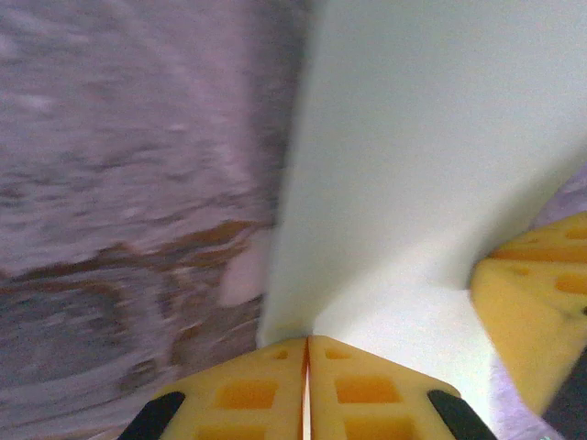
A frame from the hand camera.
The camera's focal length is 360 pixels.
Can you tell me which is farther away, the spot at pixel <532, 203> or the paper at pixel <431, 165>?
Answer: I'd go with the spot at pixel <532, 203>.
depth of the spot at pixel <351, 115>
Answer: Estimated at 6.7 centimeters.
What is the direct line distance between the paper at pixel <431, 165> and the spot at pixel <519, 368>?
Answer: Around 6.1 centimeters.
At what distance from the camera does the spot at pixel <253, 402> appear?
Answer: It's roughly 7.0 centimeters from the lens.
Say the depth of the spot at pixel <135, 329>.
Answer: I'd estimate 6.7 centimeters.
